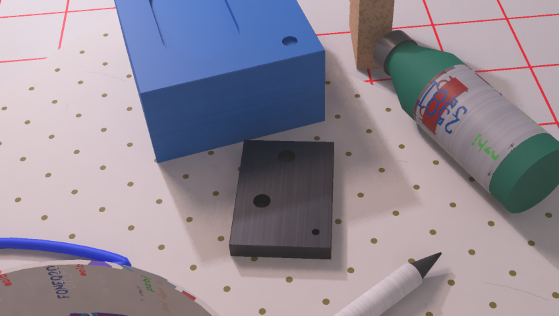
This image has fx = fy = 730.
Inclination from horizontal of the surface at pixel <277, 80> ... 90 deg
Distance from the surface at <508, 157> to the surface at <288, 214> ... 13cm
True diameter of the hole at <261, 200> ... 1cm
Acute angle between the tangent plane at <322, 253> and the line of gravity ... 0 deg
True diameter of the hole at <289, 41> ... 1cm
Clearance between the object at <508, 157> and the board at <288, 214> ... 5cm
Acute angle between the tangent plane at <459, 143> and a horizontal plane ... 74 deg
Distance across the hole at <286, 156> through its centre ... 1cm
